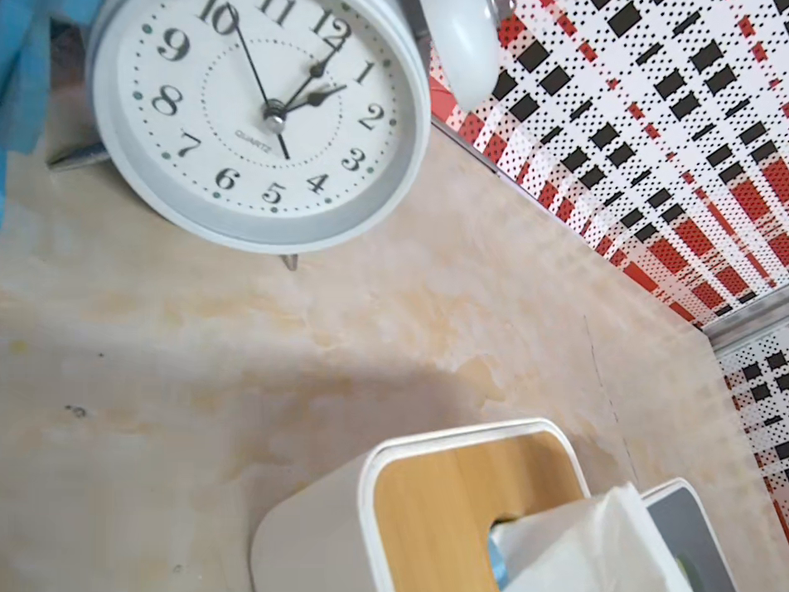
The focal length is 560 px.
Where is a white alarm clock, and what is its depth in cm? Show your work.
Pixel: (273, 19)
Endpoints: (88, 53), (499, 53)
Size in pixels = 499 − 88 = 411 px
Actual size ≈ 11.8 cm
Distance = focal length × actual size ÷ size in pixels = 560 × 11.8 ÷ 411 = 16.1 cm
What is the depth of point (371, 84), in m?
0.188
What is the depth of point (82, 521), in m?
0.154
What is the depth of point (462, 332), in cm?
33.4
